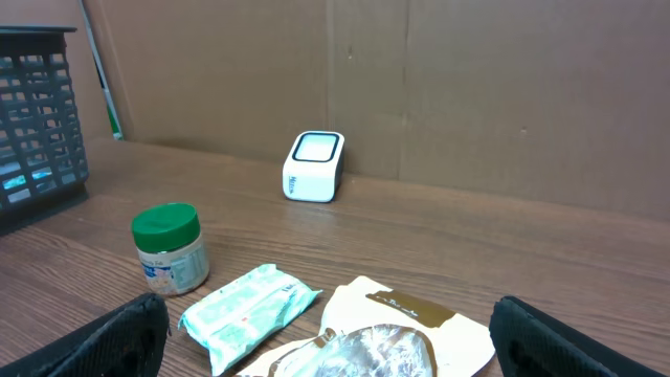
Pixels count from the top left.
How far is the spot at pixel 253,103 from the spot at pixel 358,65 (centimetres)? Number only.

25.3

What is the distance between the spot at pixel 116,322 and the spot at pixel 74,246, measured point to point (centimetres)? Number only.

50.8

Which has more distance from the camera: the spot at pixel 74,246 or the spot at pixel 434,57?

spot at pixel 434,57

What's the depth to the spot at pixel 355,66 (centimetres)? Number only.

60.8

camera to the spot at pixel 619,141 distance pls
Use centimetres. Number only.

48.9

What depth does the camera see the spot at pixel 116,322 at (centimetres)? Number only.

7.4

